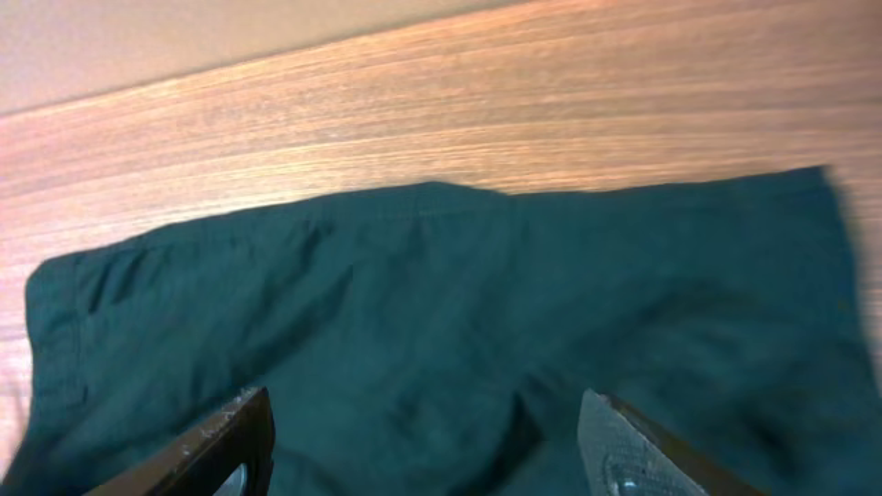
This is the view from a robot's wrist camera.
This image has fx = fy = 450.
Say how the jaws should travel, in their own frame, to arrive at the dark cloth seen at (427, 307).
0.6 cm to the left / 6.7 cm down / 14.7 cm forward
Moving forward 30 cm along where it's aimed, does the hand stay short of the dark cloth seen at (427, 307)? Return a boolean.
False
